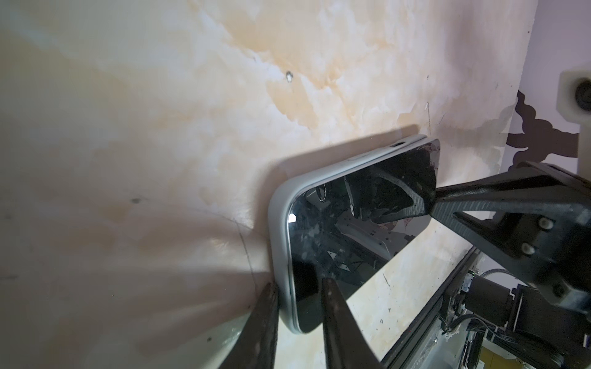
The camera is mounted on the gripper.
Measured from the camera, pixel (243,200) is 8.0 cm away.
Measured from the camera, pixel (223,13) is 6.4 cm away.
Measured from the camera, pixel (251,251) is 8.6 cm away.
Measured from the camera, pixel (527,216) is 14.6 cm away.
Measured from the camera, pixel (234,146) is 7.4 cm away.
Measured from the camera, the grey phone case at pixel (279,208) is 8.2 cm away.
